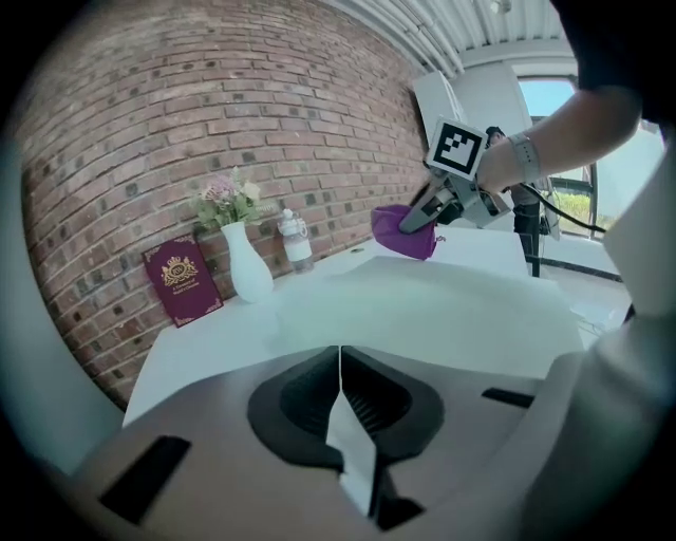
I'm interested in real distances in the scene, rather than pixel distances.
The straight-line distance between the point at 293,187 and the point at 246,356 is 0.521 m.
Between the point at 250,310 and the point at 459,327, the object deeper in the scene is the point at 250,310.
Between the point at 293,187 and the point at 350,144, the one lying at greater depth is the point at 350,144.
The image puts the point at 246,356 at a depth of 0.215 m.
The depth of the point at 218,239 exceeds that of the point at 408,278 by 0.054 m.
